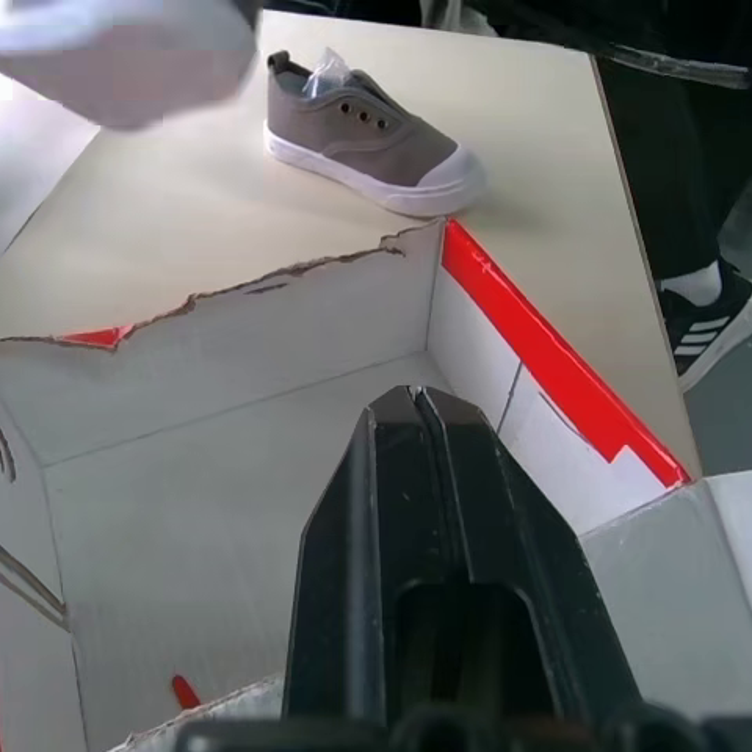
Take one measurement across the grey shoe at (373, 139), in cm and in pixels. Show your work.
Real span ≈ 15.0 cm
Edges: (268, 92), (483, 188)
Span in the image = sqrt((483 - 268)^2 + (188 - 92)^2) = 235 px
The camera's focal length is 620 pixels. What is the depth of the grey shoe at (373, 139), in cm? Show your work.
Distance from the camera = focal length * real span / span in the image = 620 * 15.0 / 235 = 39.6 cm
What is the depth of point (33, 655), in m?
0.175
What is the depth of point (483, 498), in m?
0.066
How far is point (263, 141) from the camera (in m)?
0.433
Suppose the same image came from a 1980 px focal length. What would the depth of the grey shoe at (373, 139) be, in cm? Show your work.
Distance from the camera = focal length * real span / span in the image = 1980 * 15.0 / 235 = 126.4 cm
